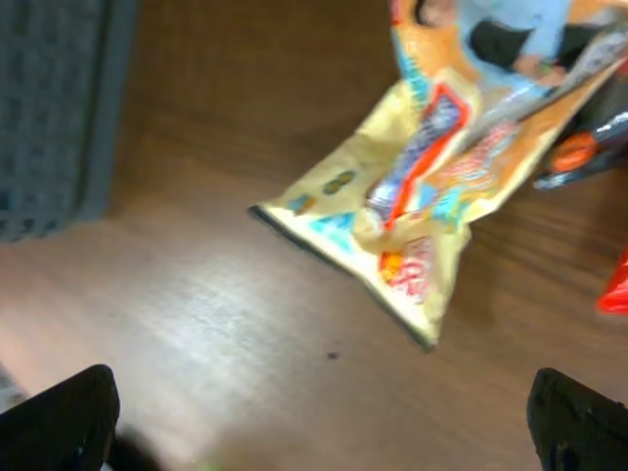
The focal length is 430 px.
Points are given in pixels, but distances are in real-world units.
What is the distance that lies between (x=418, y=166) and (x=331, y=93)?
11.9 cm

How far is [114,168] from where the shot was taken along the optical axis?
17.43 inches

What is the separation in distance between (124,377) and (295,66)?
0.35 metres

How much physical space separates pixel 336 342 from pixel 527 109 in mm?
194

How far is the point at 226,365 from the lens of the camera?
14.32 inches

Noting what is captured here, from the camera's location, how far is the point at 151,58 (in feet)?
1.33

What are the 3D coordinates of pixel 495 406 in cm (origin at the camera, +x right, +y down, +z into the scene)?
(10.7, 10.0, 24.7)

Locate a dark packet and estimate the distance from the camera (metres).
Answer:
(598,131), 0.193 metres

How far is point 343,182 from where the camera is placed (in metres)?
0.25

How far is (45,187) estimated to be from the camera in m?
0.39

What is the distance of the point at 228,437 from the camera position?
1.203 ft

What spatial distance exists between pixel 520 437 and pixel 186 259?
0.957ft

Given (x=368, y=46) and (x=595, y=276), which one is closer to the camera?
(x=595, y=276)

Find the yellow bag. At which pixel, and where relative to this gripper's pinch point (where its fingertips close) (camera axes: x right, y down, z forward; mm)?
[455,156], offset (66, -72, 105)

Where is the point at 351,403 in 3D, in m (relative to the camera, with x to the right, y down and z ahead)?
(0.026, 0.119, 0.299)

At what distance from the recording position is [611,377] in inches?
8.47

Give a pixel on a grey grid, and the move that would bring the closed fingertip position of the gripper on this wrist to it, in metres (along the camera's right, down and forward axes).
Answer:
[12, 118], offset (-0.249, -0.131, 0.254)

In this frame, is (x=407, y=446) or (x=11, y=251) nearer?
(x=407, y=446)

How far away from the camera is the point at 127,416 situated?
1.465 ft
